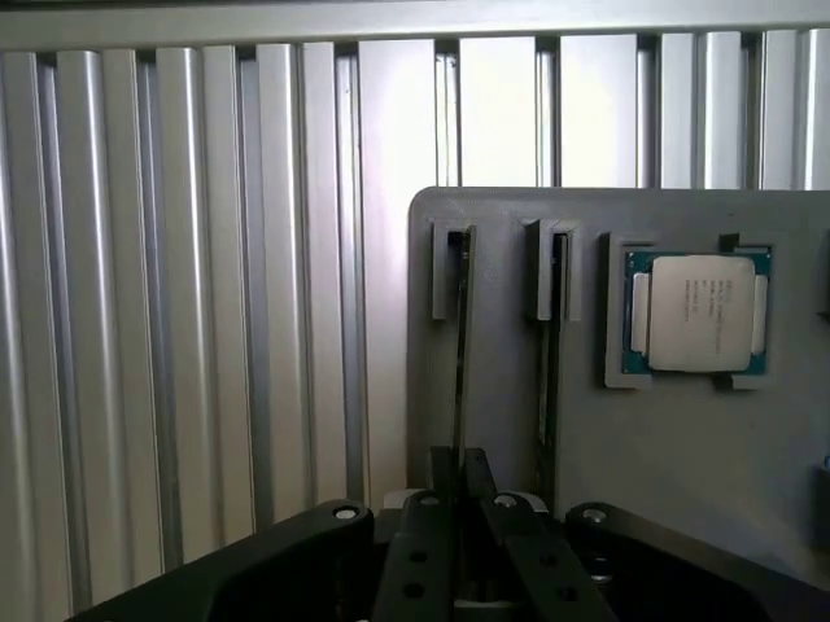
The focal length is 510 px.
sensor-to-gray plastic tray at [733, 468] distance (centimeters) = 19.9
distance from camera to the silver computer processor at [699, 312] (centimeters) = 18.2
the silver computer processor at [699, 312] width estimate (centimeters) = 4.5
